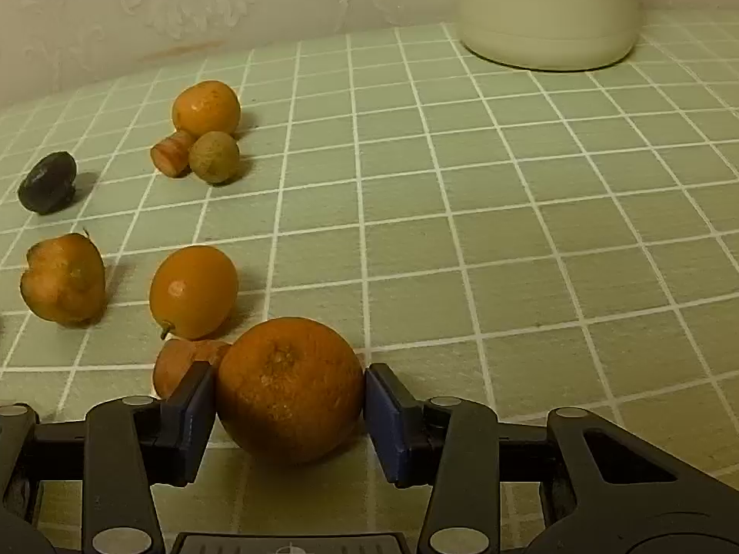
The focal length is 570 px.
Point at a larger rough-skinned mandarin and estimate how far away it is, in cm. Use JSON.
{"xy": [289, 390], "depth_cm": 12.5}
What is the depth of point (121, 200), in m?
0.300
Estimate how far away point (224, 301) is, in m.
0.199
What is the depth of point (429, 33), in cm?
40.4
